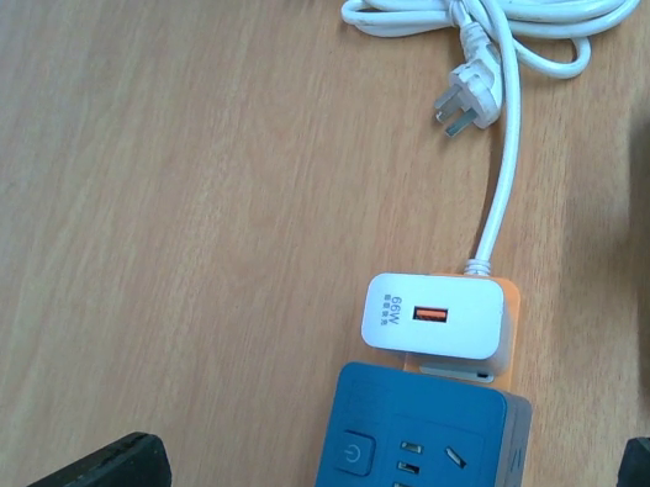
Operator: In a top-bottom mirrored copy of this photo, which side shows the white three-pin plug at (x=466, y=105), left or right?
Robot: right
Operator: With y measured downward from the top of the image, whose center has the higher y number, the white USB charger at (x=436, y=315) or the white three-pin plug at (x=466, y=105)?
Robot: the white USB charger
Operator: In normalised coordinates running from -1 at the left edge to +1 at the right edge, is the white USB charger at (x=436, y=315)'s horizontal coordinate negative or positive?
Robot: positive
